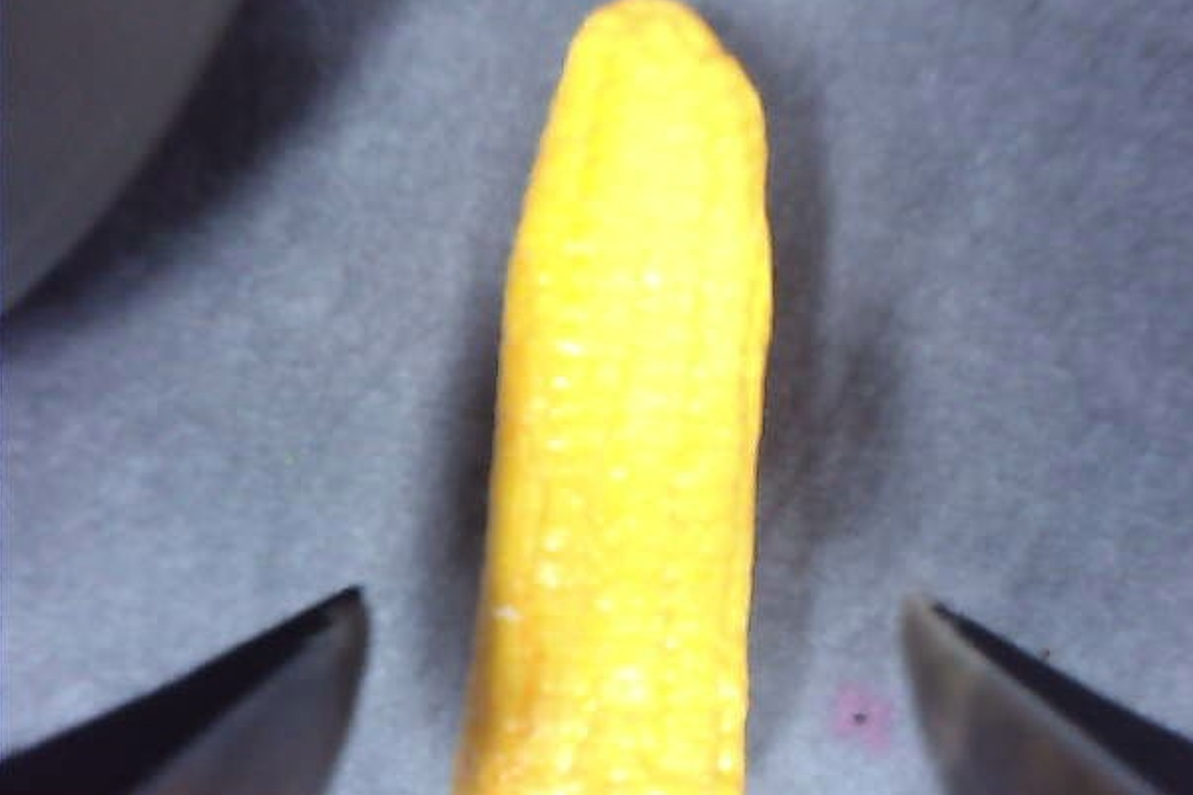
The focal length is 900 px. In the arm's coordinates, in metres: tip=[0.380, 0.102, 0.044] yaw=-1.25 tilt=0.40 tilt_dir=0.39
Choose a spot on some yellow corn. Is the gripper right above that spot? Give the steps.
Yellow corn: pixel (606, 698)
Where the gripper would land: (658, 652)
Offset right in the picture ≈ -0.005 m
Offset up in the picture ≈ -0.003 m
Picture right, in the arm's axes = (cos(yaw), sin(yaw)) = (cos(-1.25), sin(-1.25)) = (0.315, -0.949)
Picture up, in the arm's axes = (-sin(yaw), cos(yaw)) = (0.949, 0.315)
Move = offset right × picture right + offset up × picture up = -0.005 × (0.315, -0.949) + (-0.003) × (0.949, 0.315) = (-0.004, 0.004) m
Goal = tip + move = (0.380, 0.102) + (-0.004, 0.004) = (0.376, 0.106) m
Length of the move = √((-0.004)² + 0.004²) = 0.006 m
Lined up (within 0.02 m)? 0.006 < 0.02, so yes
